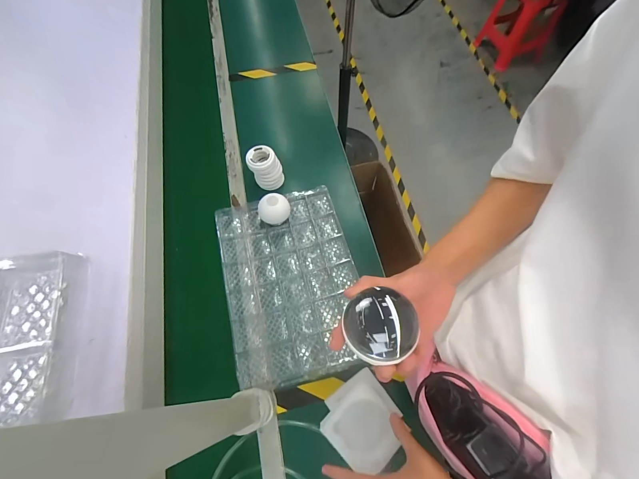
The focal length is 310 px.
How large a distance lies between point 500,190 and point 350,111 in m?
1.80

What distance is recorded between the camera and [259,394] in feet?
1.70

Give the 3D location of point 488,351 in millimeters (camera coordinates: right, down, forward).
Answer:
(222, 147, 410)

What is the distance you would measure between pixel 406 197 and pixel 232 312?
1347mm

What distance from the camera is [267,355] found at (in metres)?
0.67

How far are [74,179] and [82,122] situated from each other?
10.41 inches

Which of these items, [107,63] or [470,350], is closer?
[470,350]

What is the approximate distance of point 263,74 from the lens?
1.09m

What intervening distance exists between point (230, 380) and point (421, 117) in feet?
6.51

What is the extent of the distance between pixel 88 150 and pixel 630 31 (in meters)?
1.81

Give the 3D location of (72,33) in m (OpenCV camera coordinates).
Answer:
(-1.029, -0.861, 1.303)

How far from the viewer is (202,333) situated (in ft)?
3.04

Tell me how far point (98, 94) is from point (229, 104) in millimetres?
868

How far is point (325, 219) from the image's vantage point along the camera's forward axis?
0.82 metres

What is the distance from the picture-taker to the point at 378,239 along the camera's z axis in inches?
59.74

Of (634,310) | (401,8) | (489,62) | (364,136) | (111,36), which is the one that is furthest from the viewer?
(489,62)

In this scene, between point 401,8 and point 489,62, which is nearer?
point 401,8

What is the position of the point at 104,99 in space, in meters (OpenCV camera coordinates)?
(-1.004, -0.655, 1.458)

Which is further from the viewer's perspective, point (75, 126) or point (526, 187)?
point (75, 126)

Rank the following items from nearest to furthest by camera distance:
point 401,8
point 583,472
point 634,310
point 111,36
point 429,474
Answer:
1. point 634,310
2. point 583,472
3. point 429,474
4. point 401,8
5. point 111,36

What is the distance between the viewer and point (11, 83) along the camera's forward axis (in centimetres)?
122.4

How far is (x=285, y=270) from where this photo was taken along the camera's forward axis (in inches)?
30.21

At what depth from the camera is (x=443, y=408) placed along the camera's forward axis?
1.317 ft
